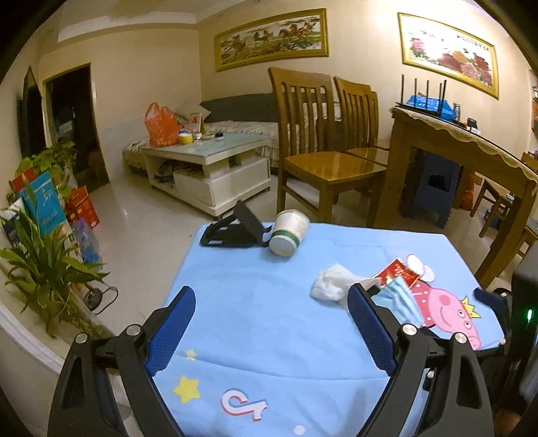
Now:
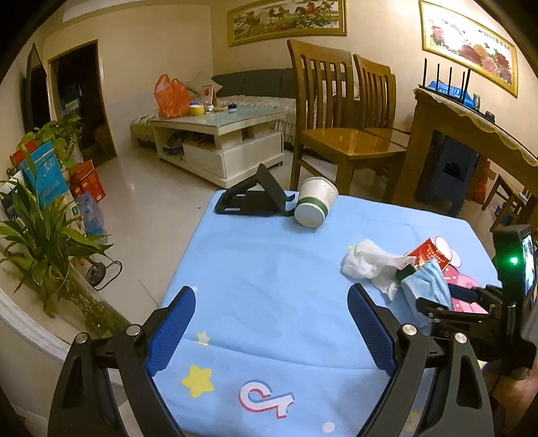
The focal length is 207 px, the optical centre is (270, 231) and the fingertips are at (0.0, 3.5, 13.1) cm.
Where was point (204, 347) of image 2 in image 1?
[192, 361]
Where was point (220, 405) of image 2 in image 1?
[205, 409]
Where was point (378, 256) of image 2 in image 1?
[345, 279]
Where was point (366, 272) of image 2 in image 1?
[332, 294]
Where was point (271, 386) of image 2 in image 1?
[248, 394]
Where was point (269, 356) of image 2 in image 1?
[246, 369]
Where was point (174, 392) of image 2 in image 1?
[169, 398]
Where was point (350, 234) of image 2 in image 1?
[321, 260]
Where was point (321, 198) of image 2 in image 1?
[292, 230]
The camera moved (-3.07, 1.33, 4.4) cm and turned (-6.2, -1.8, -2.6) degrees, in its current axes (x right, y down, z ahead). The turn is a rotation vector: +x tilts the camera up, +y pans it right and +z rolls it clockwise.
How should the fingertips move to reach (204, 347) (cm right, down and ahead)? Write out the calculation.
Same point in image 1: (192, 361)
Lens distortion: too large to triangulate
Depth ~ 20.7 cm
Right of the camera ~ -7.7 cm
Down from the camera ~ 13.6 cm
From the fingertips = (right, down, depth) - fingertips = (-7.7, 13.6, 20.7) - (0.0, 3.5, 13.1) = (-7.7, 10.1, 7.6) cm
Is that point where the fingertips would close? no
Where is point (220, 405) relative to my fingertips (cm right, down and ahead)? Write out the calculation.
Same point in image 1: (205, 409)
Lens distortion: too large to triangulate
Depth ~ 15.6 cm
Right of the camera ~ -5.3 cm
Down from the camera ~ 18.4 cm
From the fingertips = (right, down, depth) - fingertips = (-5.3, 18.4, 15.6) - (0.0, 3.5, 13.1) = (-5.3, 14.9, 2.5) cm
Is that point where the fingertips would close? no
